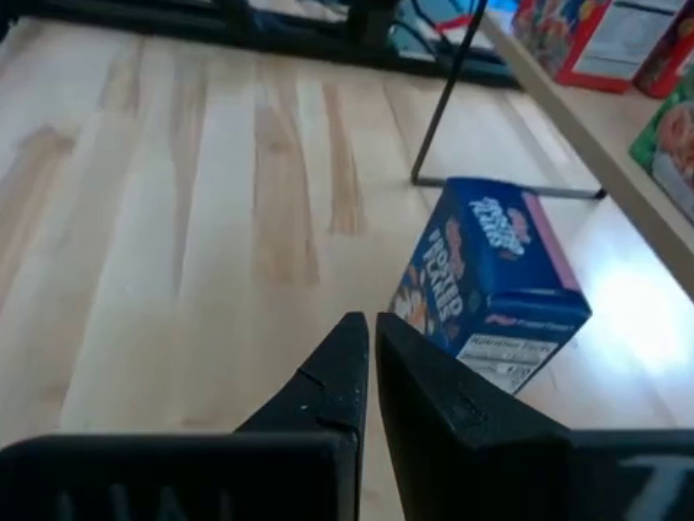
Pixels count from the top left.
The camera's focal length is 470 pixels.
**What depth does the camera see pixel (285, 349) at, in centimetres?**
27.3 centimetres.

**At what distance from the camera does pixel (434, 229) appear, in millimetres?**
221 millimetres.

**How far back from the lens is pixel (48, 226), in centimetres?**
29.6 centimetres.

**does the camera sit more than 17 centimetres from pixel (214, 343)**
Yes.

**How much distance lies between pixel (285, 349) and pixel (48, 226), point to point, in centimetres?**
17.3 centimetres.

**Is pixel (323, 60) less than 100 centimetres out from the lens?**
Yes.

